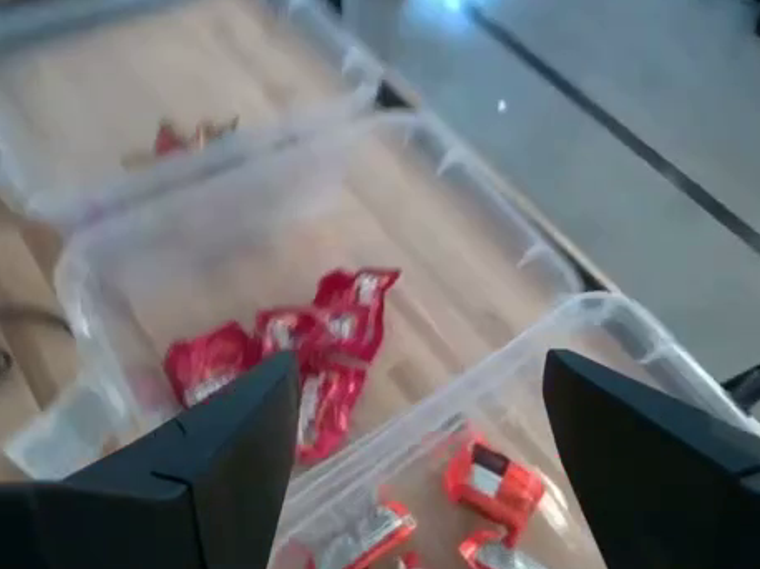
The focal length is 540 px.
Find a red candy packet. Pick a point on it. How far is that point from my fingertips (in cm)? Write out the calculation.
Where the fingertips would meet: at (431, 372), depth ~ 10.9 cm
Red candy packet: at (208, 359), depth ~ 39.6 cm
Forward = object depth - fingertip depth = 39.6 - 10.9 = 28.7 cm
Right of the fingertips ~ -13.6 cm
Down from the fingertips ~ 3.9 cm
Straight-line distance = sqrt(forward**2 + right**2 + down**2) = sqrt(28.7**2 + (-13.6)**2 + 3.9**2) = 32.0 cm
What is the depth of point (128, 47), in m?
0.590
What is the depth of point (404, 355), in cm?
44.2
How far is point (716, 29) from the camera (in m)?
2.288
